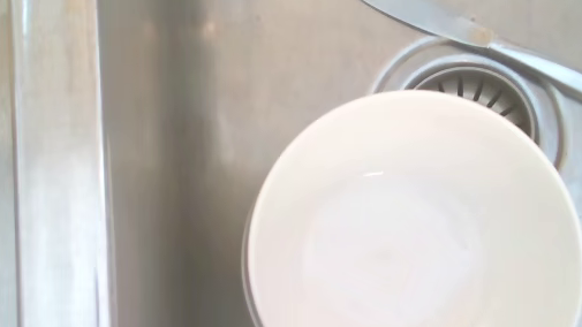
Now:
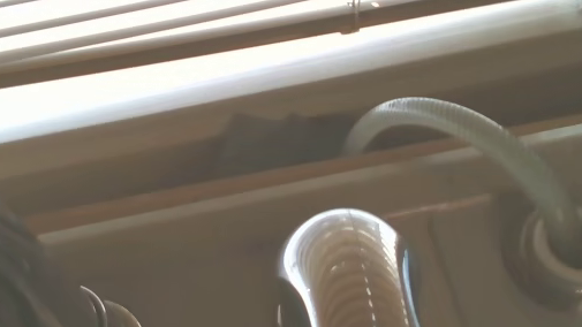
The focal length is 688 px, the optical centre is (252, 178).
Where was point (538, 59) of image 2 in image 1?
out of view
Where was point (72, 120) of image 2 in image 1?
out of view
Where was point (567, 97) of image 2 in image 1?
out of view
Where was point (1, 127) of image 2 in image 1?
out of view
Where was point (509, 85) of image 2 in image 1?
out of view
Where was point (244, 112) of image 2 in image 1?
out of view
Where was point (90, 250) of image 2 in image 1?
out of view
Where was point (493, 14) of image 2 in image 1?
out of view
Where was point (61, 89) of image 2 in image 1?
out of view
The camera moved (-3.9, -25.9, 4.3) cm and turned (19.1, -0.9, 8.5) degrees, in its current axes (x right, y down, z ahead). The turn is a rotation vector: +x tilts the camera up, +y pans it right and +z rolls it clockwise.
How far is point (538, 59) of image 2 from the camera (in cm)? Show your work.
In image 1: out of view, so can't triangulate
Depth ≈ 47.8 cm
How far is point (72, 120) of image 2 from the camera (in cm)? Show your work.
In image 1: out of view, so can't triangulate
Depth ≈ 46.4 cm
